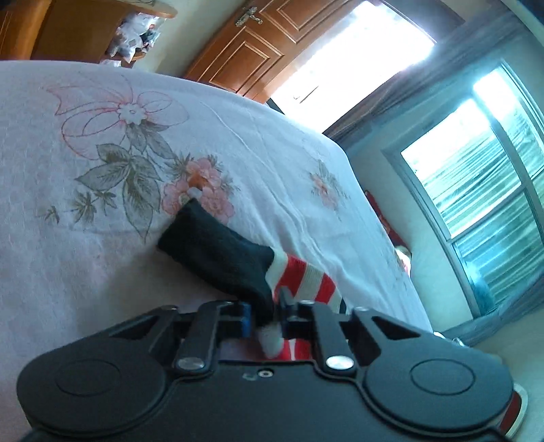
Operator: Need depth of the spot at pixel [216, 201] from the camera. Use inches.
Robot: 8 in
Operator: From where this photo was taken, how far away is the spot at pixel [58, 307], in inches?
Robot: 3 in
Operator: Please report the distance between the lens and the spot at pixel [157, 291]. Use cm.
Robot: 12 cm
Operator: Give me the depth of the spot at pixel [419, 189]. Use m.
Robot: 1.64 m
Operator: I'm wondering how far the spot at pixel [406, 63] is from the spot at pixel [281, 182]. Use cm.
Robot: 196 cm
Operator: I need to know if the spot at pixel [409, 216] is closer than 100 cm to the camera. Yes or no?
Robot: No
